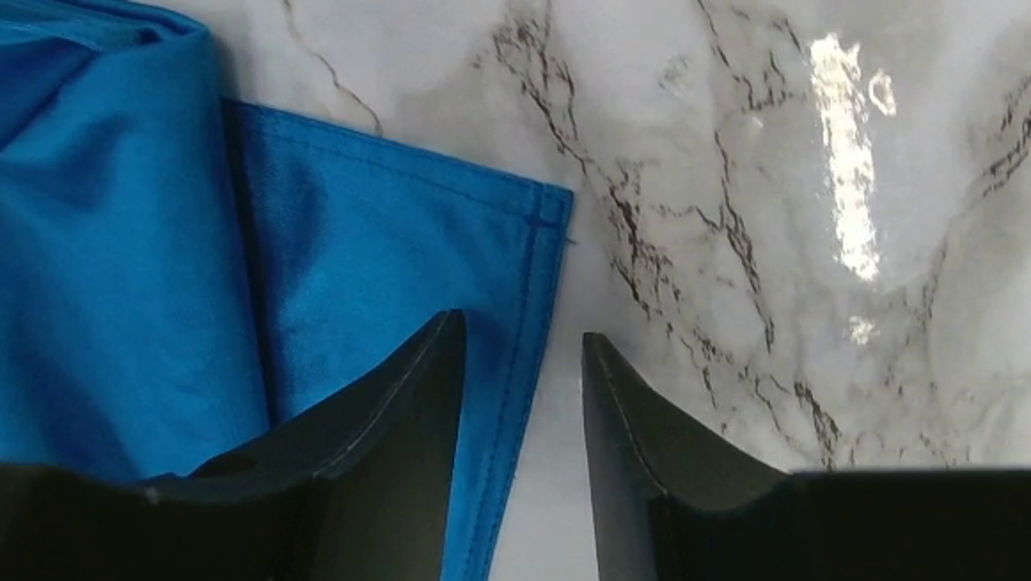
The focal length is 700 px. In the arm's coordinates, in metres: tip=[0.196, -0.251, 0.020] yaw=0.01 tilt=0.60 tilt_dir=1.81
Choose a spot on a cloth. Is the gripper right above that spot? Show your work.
Cloth: pixel (194, 260)
Going straight down, the gripper lands at: (520, 337)
Gap right in the image ≈ -0.066 m
Gap up in the image ≈ 0.020 m
Image right, in the arm's axes = (cos(yaw), sin(yaw)) = (cos(0.01), sin(0.01)) = (1.000, 0.010)
Image up, in the arm's axes = (-sin(yaw), cos(yaw)) = (-0.010, 1.000)
Move = gap right × image right + gap up × image up = -0.066 × (1.000, 0.010) + 0.020 × (-0.010, 1.000) = (-0.066, 0.019) m
Goal = tip + move = (0.196, -0.251) + (-0.066, 0.019) = (0.130, -0.232) m
Length of the move = √((-0.066)² + 0.019²) = 0.069 m
Lined up (within 0.02 m)? 0.069 ≥ 0.02, so no
